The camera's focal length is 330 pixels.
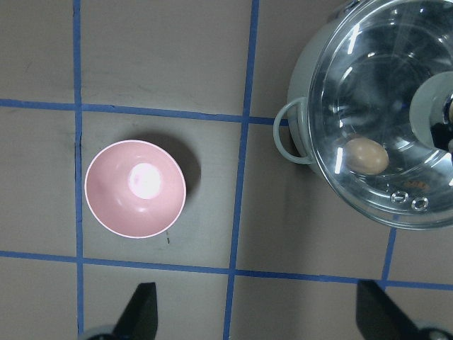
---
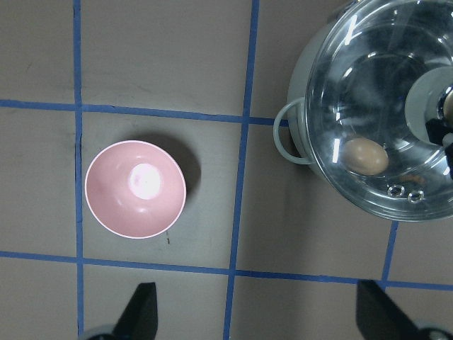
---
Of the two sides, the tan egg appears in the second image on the right.
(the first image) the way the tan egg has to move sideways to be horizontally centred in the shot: left.
